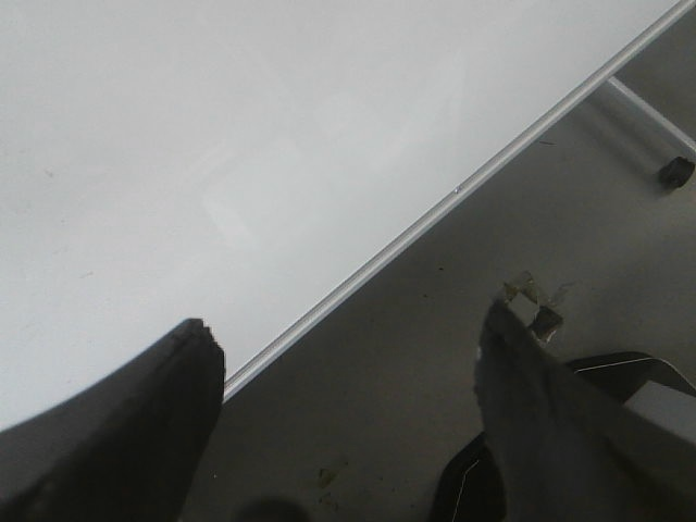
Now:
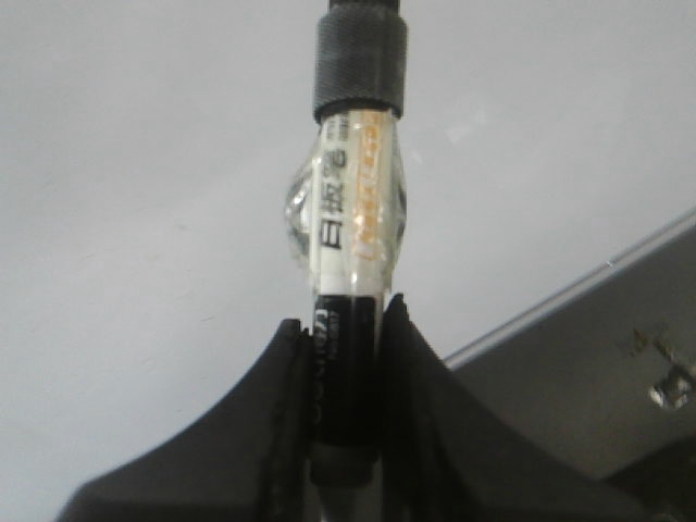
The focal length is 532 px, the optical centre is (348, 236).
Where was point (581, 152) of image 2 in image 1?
[412, 85]
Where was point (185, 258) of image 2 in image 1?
[55, 208]
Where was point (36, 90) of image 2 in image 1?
out of view
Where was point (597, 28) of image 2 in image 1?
out of view
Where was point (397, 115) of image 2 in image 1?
moved
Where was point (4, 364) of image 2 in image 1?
out of view
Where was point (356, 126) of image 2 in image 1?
out of view
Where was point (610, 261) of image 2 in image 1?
[457, 188]
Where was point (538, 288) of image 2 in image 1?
[401, 218]
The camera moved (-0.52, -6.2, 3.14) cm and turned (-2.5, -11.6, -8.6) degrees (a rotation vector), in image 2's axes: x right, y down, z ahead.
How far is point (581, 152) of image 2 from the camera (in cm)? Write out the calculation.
Same point in image 1: (412, 85)
Lens distortion: small
Corrected for the turn = (412, 85) rotated by (2.5, 11.6, 8.6) degrees = (553, 72)
Parallax in y = 72 - 152 = -80 px
Pixels from centre = 72 - 236 = -164 px
Depth = (focal length * move down - pixels from centre * move ahead) / parallax = (532 * (-6.2) - (-164) * 3.14) / (-80) = (-3298.4 - (-514.96)) / (-80) = -2783.44 / (-80) = 34.8 cm
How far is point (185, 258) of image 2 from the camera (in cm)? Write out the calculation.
Same point in image 1: (55, 208)
Lens distortion: small
Corrected for the turn = (55, 208) rotated by (2.5, 11.6, 8.6) degrees = (190, 155)
Parallax in y = 155 - 258 = -103 px
Pixels from centre = 155 - 236 = -81 px
Depth = (focal length * move down - pixels from centre * move ahead) / parallax = (532 * (-6.2) - (-81) * 3.14) / (-103) = (-3298.4 - (-254.34)) / (-103) = -3044.06 / (-103) = 29.6 cm
